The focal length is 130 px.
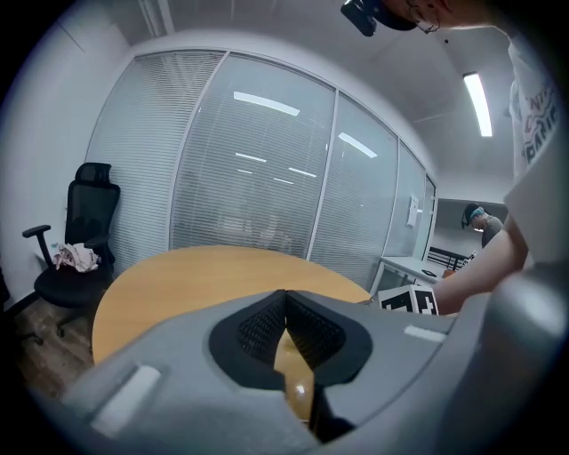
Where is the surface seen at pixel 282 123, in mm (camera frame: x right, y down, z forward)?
(-15, -792, 898)

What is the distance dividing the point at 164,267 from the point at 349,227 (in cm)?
138.1

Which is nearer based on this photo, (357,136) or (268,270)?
(268,270)

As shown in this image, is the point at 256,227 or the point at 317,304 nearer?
the point at 317,304

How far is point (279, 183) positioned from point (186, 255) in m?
0.759

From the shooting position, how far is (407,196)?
153.0 centimetres

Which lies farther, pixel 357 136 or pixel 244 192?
pixel 357 136

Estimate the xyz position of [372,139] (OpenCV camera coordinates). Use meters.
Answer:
(0.975, -0.962, 1.179)

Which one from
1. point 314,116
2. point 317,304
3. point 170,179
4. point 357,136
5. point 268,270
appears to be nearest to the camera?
point 317,304

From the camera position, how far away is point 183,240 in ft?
2.734

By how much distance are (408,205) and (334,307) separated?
2374 mm

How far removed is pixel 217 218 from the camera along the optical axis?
2.894ft

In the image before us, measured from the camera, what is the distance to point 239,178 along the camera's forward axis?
884mm

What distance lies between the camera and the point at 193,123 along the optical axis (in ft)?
2.337

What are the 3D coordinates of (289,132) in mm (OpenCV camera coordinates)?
(40, -726, 927)

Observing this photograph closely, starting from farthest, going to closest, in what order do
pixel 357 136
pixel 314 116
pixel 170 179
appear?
pixel 357 136 > pixel 314 116 > pixel 170 179

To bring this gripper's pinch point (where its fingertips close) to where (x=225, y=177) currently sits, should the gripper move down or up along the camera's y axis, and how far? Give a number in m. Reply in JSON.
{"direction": "up", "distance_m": 0.388}

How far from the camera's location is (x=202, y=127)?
0.740 m

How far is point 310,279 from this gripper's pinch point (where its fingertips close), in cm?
55.7

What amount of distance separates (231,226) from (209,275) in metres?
0.502

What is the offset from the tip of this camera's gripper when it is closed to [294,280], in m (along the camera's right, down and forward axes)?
(0.039, 0.196, 0.471)

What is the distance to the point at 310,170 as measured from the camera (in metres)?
1.025

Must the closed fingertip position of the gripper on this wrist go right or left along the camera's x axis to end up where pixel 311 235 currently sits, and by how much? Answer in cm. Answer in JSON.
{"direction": "right", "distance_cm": 22.2}

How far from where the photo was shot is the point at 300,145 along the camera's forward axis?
0.968 meters

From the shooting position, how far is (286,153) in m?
0.949

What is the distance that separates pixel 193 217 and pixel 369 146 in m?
1.776

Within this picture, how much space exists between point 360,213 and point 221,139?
4.524ft
